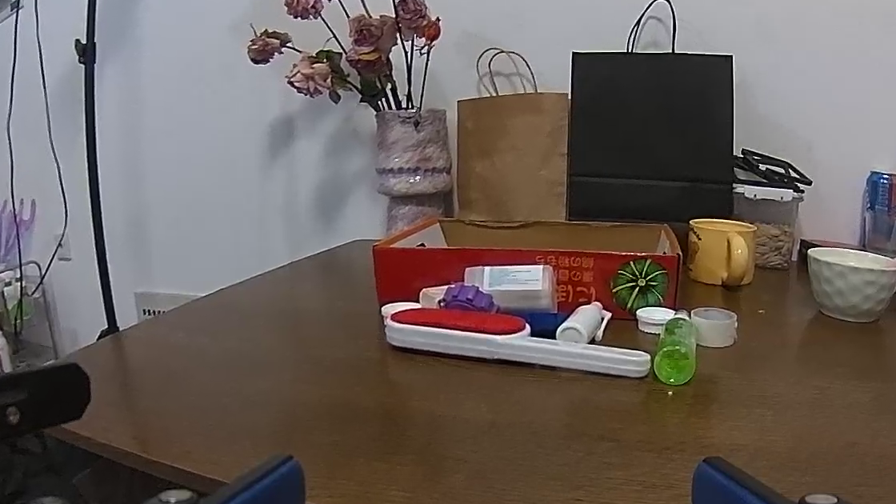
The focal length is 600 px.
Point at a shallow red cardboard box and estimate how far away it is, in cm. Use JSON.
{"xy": [430, 254], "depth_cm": 63.4}
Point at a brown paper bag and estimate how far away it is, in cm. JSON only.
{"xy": [510, 149], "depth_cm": 97.2}
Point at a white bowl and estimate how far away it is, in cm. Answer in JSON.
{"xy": [852, 286], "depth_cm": 57.0}
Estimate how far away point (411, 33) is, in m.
0.848
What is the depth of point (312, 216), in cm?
120.0
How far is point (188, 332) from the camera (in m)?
0.594
